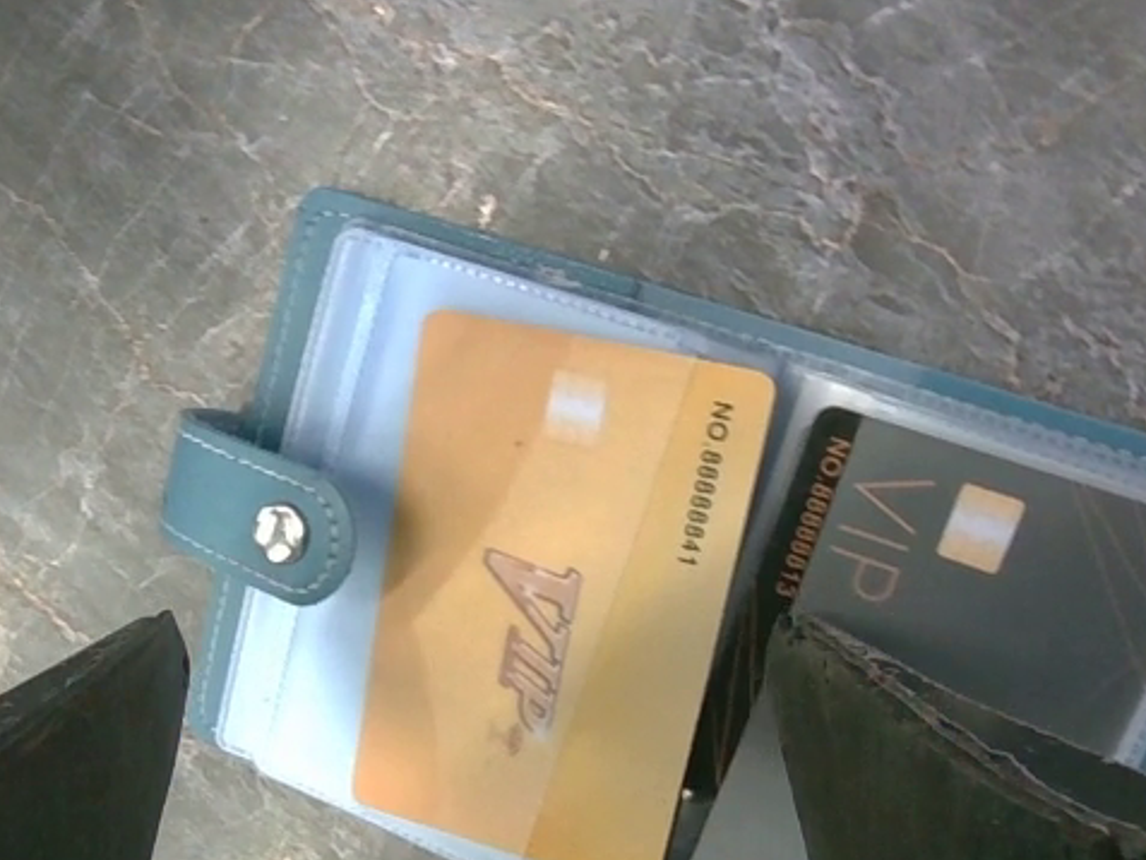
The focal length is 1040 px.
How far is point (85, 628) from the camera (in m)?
0.207
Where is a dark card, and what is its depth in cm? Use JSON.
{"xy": [1017, 577], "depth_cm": 14.7}
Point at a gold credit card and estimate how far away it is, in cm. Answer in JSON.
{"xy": [585, 443], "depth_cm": 15.5}
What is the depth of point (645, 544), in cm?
15.5
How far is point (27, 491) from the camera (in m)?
0.205
